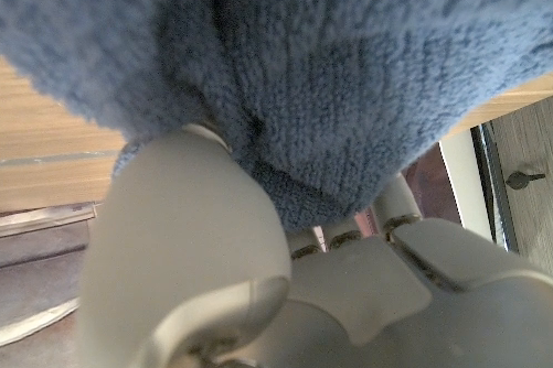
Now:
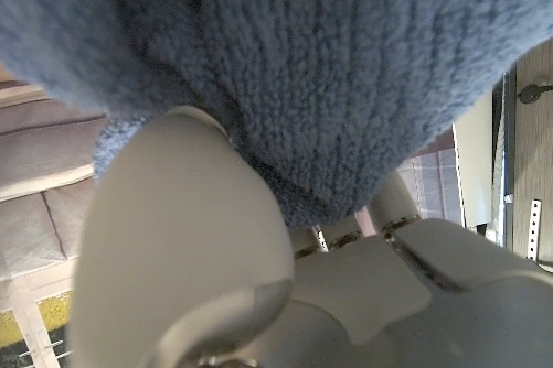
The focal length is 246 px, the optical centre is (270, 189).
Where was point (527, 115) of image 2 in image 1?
[520, 200]
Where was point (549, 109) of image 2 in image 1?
[541, 197]
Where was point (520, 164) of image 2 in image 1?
[524, 249]
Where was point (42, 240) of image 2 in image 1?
out of view
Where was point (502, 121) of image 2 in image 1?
[496, 205]
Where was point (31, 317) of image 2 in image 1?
out of view
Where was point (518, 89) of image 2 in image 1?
[504, 175]
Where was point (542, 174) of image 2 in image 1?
[551, 261]
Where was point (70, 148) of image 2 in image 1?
[22, 292]
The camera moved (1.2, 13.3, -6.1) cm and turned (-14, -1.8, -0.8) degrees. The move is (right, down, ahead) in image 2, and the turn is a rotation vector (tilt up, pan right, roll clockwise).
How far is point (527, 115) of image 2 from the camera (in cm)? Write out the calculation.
Same point in image 1: (520, 200)
Lens distortion: small, but non-square pixels can throw off triangulation
Depth: about 142.2 cm
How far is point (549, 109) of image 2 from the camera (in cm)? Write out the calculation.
Same point in image 1: (541, 197)
Lens distortion: small, but non-square pixels can throw off triangulation
Depth: about 130.9 cm
